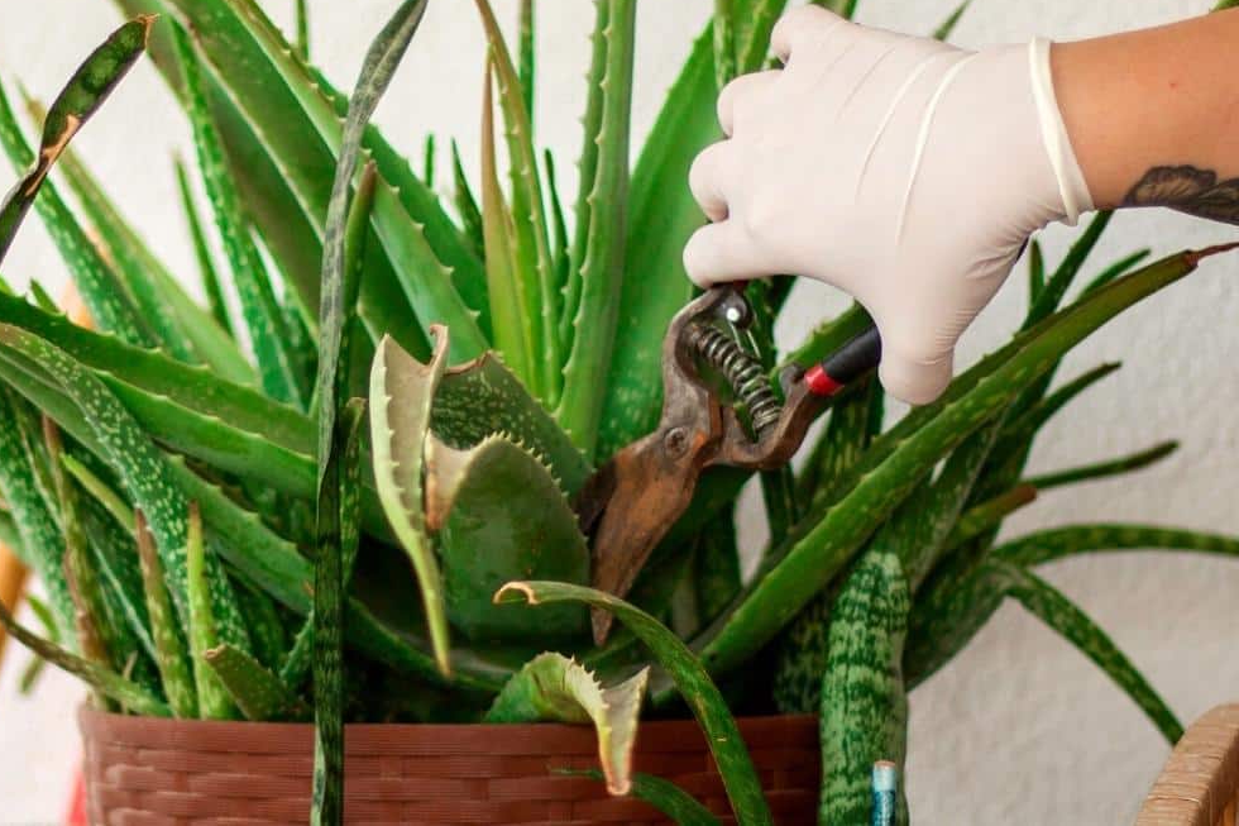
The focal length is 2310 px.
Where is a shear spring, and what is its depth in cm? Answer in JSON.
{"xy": [738, 375], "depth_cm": 78.2}
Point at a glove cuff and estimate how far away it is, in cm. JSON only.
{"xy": [1056, 134], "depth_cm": 75.2}
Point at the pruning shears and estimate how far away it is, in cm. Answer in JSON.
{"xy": [703, 431], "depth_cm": 78.6}
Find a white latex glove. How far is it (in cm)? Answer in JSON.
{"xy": [885, 180], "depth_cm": 79.0}
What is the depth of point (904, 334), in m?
0.790
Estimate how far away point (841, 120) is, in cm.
80.5
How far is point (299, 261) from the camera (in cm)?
89.0
